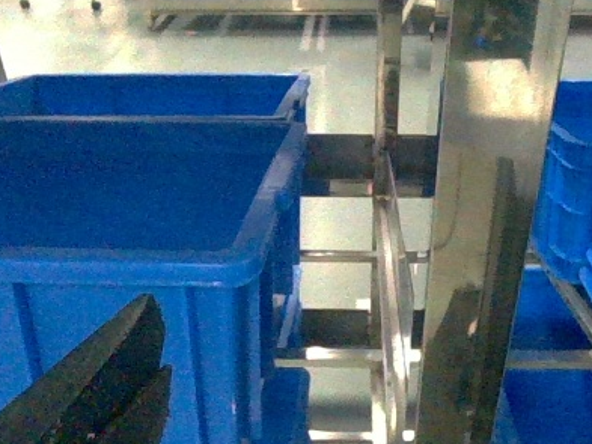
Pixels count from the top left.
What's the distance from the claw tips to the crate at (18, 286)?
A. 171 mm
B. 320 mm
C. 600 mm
B
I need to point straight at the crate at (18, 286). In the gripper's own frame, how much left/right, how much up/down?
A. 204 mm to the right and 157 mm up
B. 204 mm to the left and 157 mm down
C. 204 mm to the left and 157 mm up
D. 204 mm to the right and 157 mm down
B
